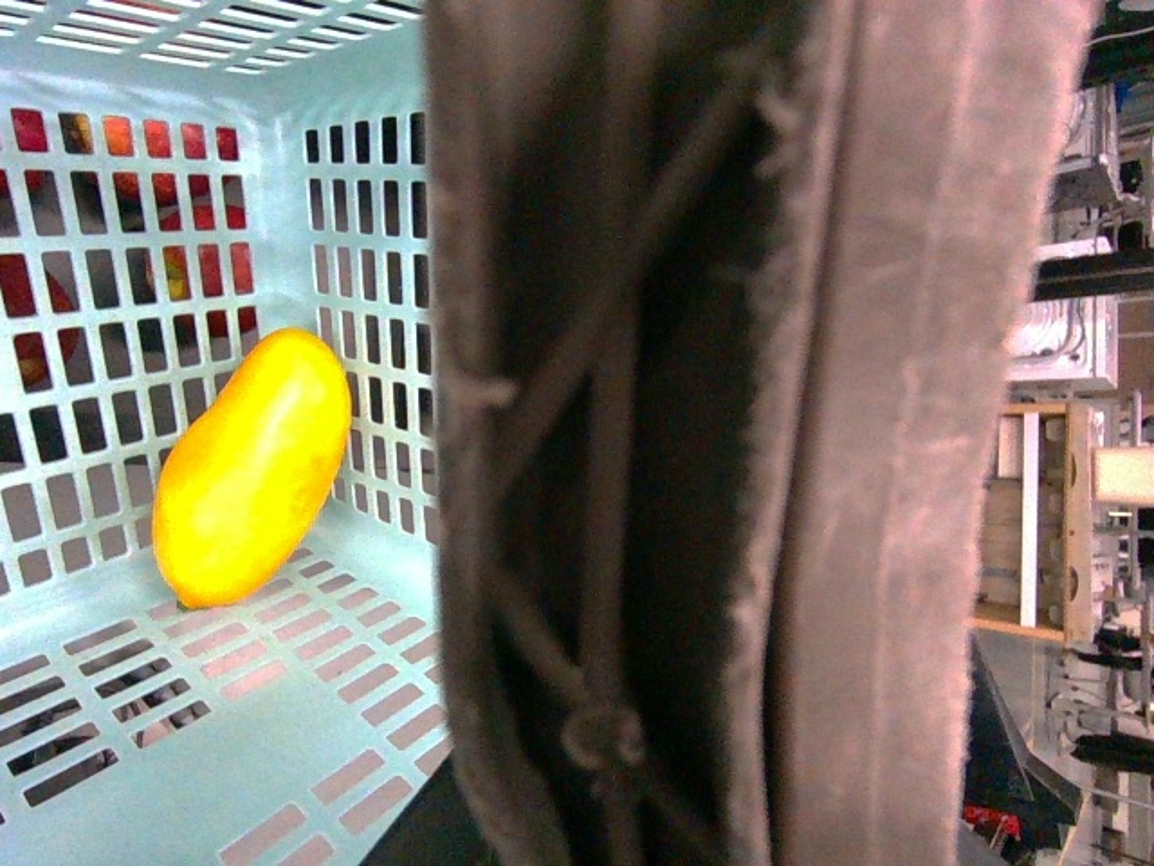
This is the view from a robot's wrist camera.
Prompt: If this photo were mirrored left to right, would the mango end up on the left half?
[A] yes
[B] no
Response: B

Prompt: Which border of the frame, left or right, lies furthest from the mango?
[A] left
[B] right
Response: B

